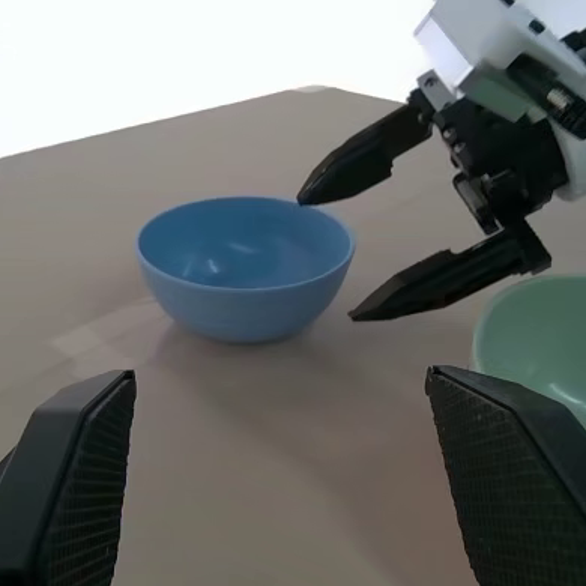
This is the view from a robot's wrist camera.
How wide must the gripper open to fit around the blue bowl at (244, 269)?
Probably around 11.4 centimetres.
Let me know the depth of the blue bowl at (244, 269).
Estimated at 40.3 centimetres.
